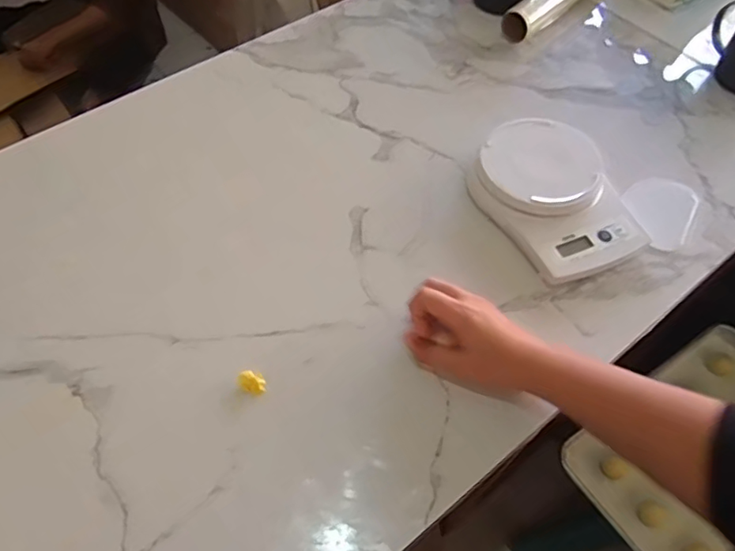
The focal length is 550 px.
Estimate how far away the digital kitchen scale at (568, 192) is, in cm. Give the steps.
Opposite edges: (507, 121), (595, 274)
Actual span ≈ 18.6 cm
Apparent span = √((595 − 507)² + (274 − 121)²) = 177 px
Distance from the camera = focal length × actual span / apparent span = 550 × 18.6 / 177 = 57.8 cm
